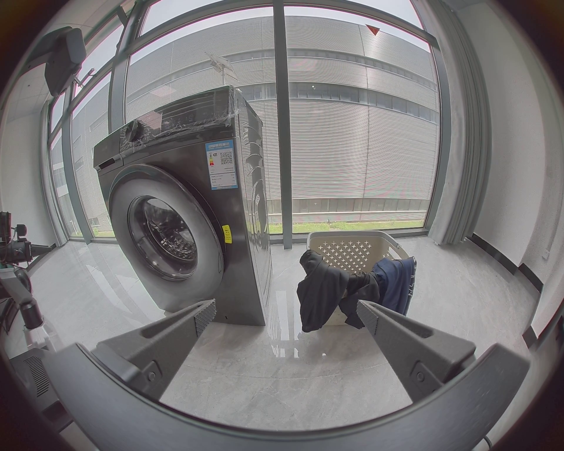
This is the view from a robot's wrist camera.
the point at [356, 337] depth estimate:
52 cm
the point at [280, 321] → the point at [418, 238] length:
147 cm
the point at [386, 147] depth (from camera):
99 cm
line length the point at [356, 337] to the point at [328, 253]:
40 cm
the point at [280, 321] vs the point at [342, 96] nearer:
the point at [280, 321]
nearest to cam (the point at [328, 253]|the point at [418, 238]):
the point at [328, 253]
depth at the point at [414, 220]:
126 cm
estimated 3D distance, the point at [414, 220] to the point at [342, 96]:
133 cm
